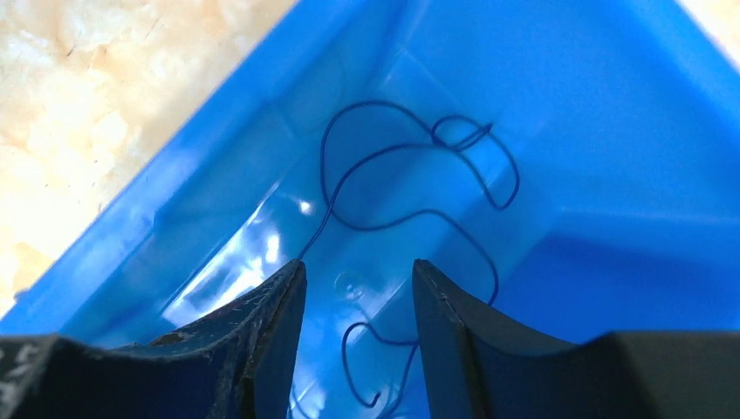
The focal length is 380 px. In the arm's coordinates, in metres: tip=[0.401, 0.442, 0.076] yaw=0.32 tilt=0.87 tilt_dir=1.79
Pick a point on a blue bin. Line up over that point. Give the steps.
Blue bin: pixel (597, 80)
Going straight down, the gripper lands at: (350, 251)
Gap right in the picture ~ 0.072 m
Gap up in the picture ~ 0.061 m
Picture right, in the arm's axes = (cos(yaw), sin(yaw)) = (cos(0.32), sin(0.32)) = (0.949, 0.315)
Picture up, in the arm's axes = (-sin(yaw), cos(yaw)) = (-0.315, 0.949)
Move = gap right * picture right + gap up * picture up = 0.072 * (0.949, 0.315) + 0.061 * (-0.315, 0.949) = (0.049, 0.081) m
New position = tip + move = (0.401, 0.442) + (0.049, 0.081) = (0.450, 0.523) m
Distance to move = sqrt(0.049**2 + 0.081**2) = 0.095 m
Lined up before the move (within 0.02 m)? 0.095 >= 0.02, so no
